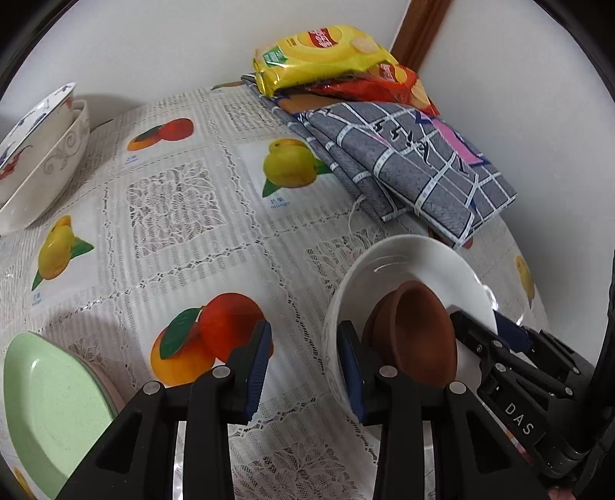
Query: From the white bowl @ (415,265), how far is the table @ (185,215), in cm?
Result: Roughly 17 centimeters in a straight line.
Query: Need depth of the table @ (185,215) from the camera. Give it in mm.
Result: Approximately 169 millimeters.
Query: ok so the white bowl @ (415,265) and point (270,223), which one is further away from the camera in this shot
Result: Farther: point (270,223)
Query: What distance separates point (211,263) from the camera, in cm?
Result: 16 centimeters.
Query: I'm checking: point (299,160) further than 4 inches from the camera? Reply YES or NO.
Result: YES
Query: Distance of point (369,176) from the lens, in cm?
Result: It's 19 centimeters away.
